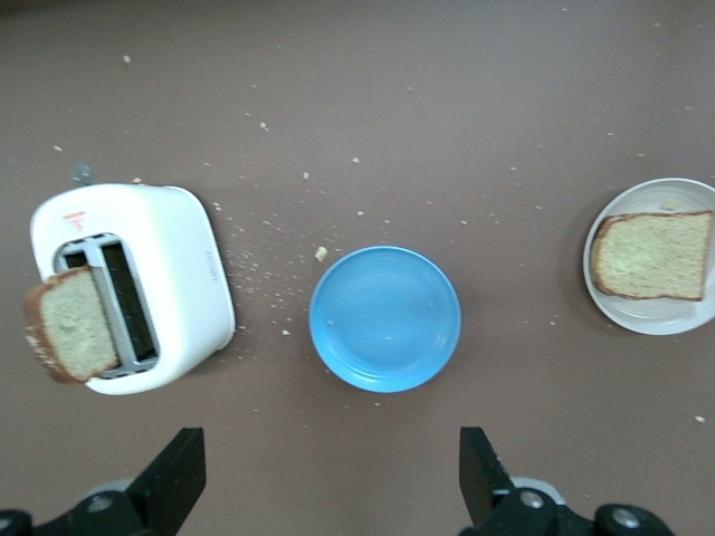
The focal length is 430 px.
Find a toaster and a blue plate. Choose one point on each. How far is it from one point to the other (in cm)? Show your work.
Toaster: at (145, 240), depth ≈ 43.6 cm
Blue plate: at (385, 317), depth ≈ 58.8 cm
Difference across the image ≈ 26.8 cm
Depth difference = 58.8 − 43.6 = 15.2 cm
Straight-line distance = √(difference across the image² + depth difference²) = √(26.8² + 15.2²) = 30.8 cm
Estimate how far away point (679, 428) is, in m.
0.589
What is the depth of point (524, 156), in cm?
55.3
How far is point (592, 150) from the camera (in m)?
0.547
